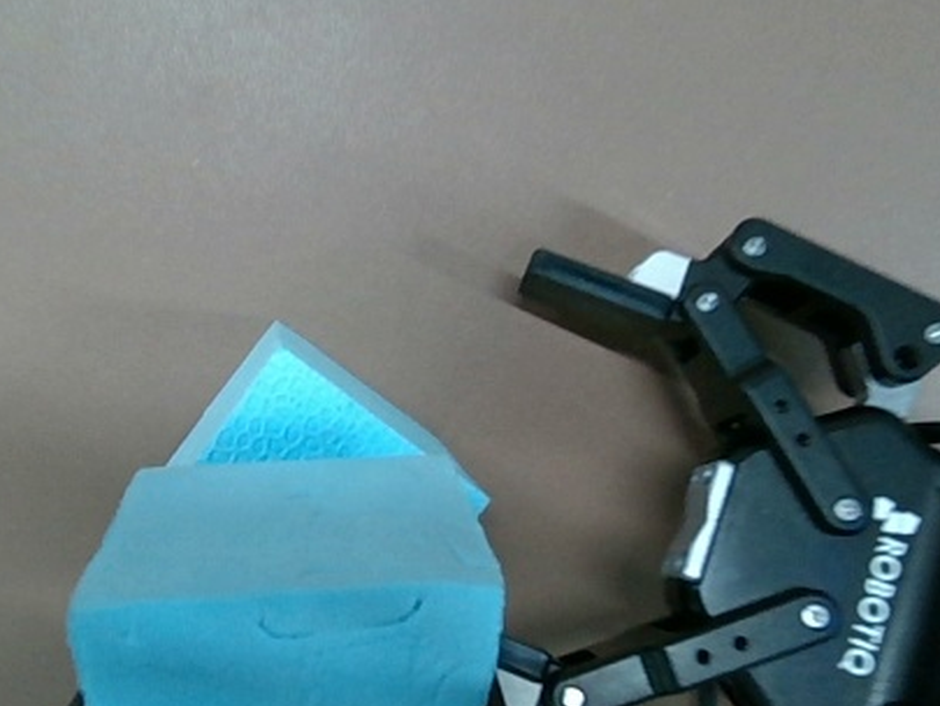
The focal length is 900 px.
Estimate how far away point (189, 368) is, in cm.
25.3
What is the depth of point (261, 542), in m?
0.14
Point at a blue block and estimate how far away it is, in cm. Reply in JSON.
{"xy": [286, 625], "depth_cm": 12.5}
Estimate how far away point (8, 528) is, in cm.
25.4
